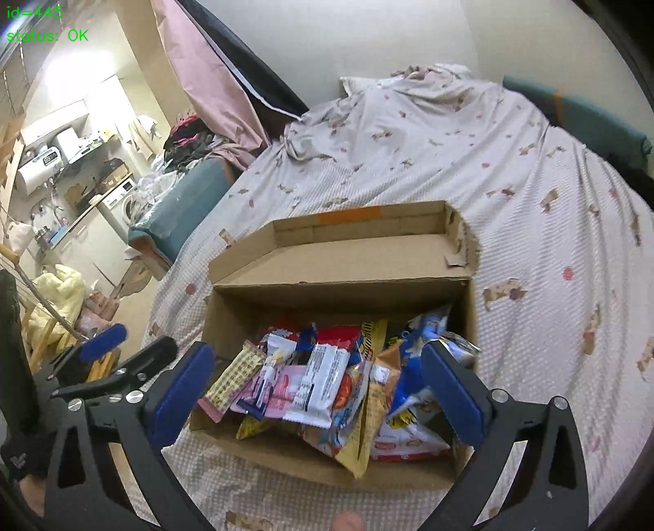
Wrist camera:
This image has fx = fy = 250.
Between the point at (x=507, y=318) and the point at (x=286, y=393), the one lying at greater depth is the point at (x=507, y=318).
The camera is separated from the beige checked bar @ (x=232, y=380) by 9 inches.
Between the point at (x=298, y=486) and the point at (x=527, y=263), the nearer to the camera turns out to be the point at (x=298, y=486).
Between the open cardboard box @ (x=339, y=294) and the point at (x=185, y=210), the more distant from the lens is the point at (x=185, y=210).
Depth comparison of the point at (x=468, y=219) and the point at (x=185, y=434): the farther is the point at (x=468, y=219).
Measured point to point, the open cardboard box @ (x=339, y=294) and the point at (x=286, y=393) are 4 inches apart.
